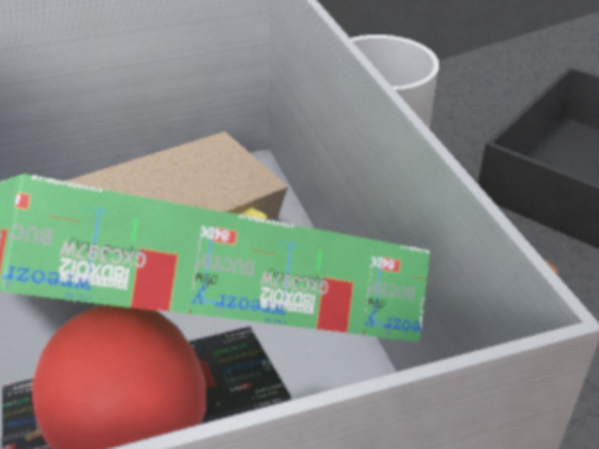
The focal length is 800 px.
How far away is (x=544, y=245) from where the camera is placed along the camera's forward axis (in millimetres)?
585

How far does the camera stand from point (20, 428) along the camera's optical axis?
0.365 m

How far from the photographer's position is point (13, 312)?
51.9 centimetres

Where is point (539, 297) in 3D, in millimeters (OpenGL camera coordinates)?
(94, -29, -320)

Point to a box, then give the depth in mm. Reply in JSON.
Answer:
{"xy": [190, 260], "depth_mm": 298}

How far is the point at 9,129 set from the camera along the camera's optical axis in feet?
1.886

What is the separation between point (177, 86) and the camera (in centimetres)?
60.1

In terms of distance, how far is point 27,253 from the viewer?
0.268 metres

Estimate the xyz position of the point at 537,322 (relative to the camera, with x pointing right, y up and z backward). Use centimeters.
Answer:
(9.5, -3.9, -32.5)

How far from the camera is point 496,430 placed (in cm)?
31.2

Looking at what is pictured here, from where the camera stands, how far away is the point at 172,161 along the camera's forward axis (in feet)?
1.835

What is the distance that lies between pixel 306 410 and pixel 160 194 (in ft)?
0.968
